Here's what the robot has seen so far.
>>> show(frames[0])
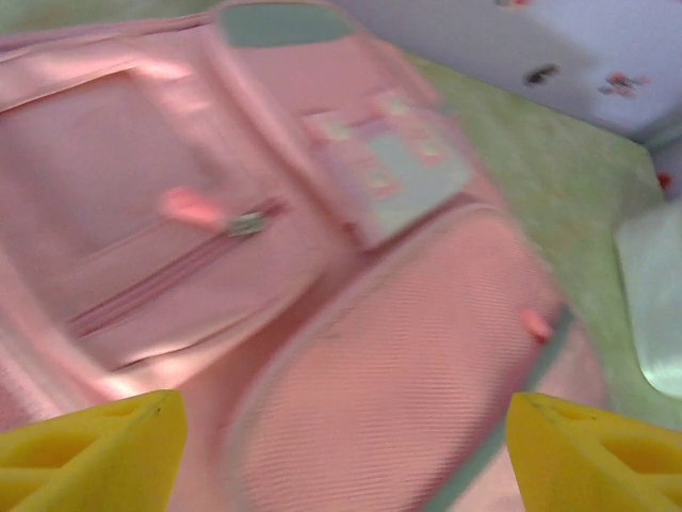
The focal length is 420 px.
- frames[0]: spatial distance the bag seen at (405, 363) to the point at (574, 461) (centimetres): 13.4
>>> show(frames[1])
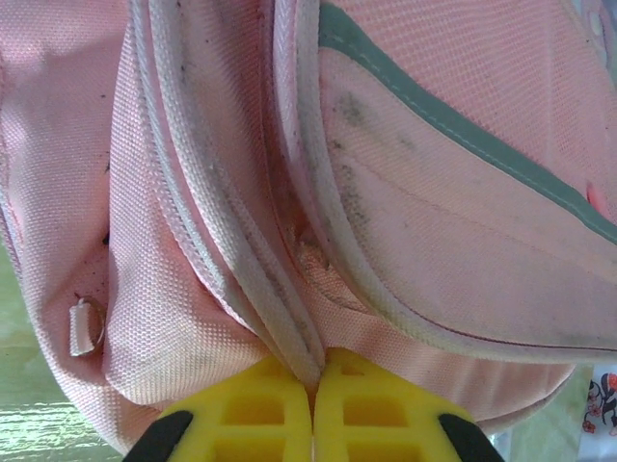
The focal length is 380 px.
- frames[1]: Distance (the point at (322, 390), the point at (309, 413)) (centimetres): 0.6
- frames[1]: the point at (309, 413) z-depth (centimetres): 6.6
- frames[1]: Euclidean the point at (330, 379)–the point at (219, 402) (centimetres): 2.2
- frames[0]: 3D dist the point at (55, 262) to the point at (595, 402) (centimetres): 28.4
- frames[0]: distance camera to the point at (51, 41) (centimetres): 21.1
